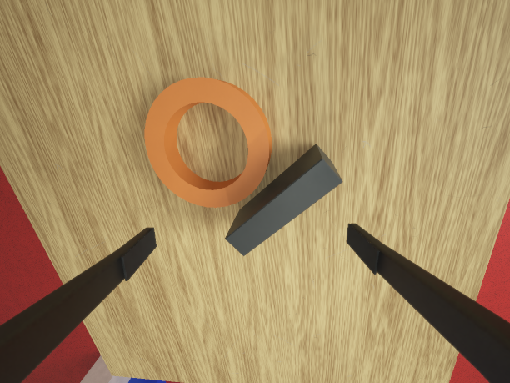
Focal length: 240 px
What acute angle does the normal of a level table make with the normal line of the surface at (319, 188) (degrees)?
0°
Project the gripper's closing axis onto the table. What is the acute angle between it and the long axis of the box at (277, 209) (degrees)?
44°
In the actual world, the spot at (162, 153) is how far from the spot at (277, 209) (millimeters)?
117 mm
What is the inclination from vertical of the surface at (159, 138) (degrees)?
88°
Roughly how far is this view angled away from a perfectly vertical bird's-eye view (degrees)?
23°
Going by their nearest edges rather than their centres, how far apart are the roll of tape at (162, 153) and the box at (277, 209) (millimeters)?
8 mm
